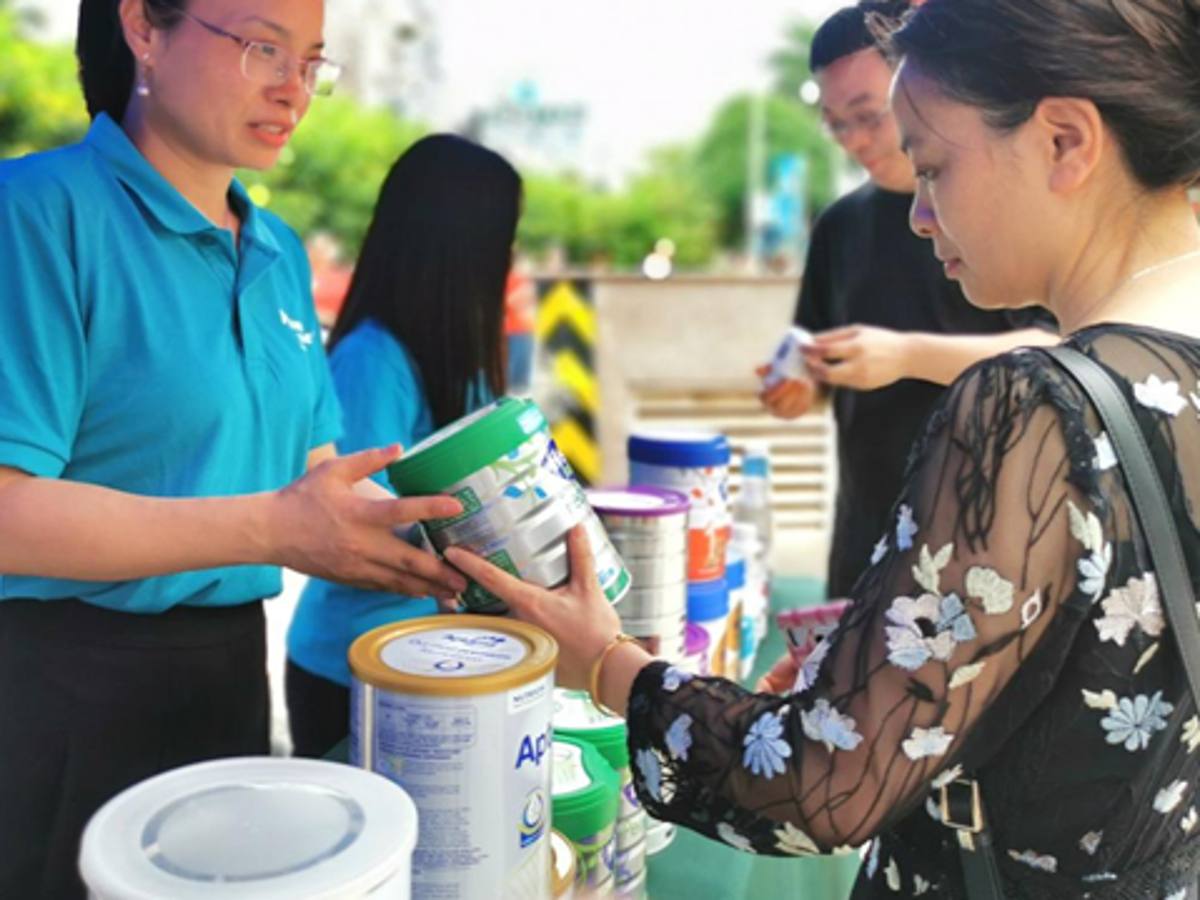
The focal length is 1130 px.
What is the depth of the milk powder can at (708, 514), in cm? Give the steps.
Endpoints: (690, 430), (690, 582)
Real span: about 22.5 cm
Span in pixels = 582 - 430 = 152 px
Distance = focal length * real span / span in pixels = 1130 * 22.5 / 152 = 167.3 cm
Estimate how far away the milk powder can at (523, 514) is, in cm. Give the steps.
Endpoints: (503, 399), (615, 604)
Real span: about 22.2 cm
Span in pixels = sqrt((615 - 503)^2 + (604 - 399)^2) = 234 px
Distance = focal length * real span / span in pixels = 1130 * 22.2 / 234 = 107.2 cm
